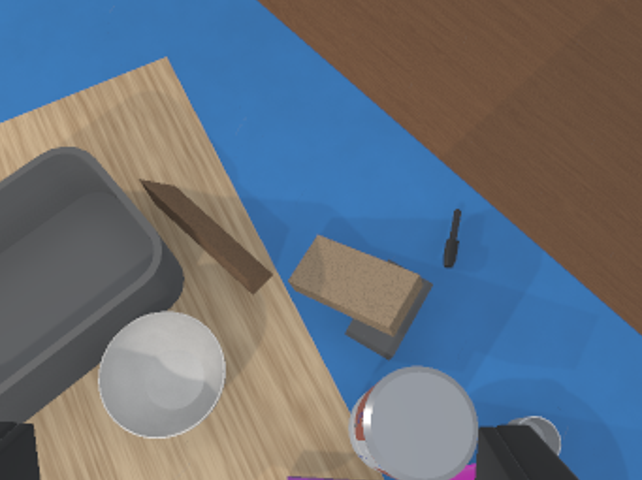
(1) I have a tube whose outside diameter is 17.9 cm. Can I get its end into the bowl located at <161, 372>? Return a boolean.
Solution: False
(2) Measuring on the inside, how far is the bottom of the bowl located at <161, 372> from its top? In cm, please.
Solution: 3.8
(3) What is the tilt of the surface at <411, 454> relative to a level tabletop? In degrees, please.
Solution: 0
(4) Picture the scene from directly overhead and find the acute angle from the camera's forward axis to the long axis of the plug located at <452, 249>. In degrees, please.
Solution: 10
